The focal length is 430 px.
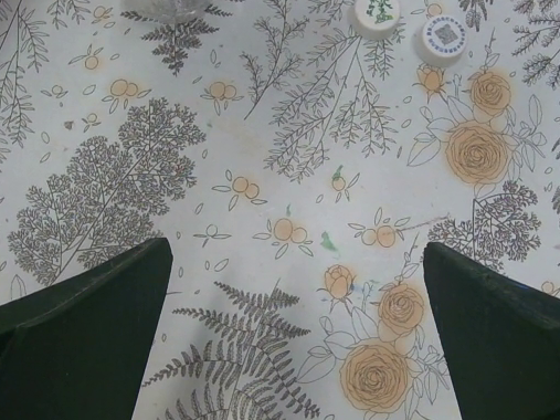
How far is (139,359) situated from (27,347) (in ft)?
0.173

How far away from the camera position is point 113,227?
0.256m

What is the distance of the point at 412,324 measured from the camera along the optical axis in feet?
0.816

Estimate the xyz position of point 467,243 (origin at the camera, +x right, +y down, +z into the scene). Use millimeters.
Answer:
(112, 20, 254)

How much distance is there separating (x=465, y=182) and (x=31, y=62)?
276mm

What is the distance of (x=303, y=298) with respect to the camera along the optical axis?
25.1cm

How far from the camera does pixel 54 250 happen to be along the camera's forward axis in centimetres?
25.4

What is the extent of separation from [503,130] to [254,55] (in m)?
0.163

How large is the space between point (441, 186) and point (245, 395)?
0.546 feet

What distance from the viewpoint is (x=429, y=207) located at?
0.257 metres

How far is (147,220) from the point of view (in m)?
0.256

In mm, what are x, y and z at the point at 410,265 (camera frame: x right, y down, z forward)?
(77, 33, 253)

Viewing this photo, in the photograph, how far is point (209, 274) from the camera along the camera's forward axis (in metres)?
0.253

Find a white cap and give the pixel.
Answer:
[377, 10]

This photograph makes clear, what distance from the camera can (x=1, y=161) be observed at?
26.1cm

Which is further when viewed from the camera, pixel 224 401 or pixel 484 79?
pixel 484 79

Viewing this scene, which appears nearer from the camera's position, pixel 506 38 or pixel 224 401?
pixel 224 401
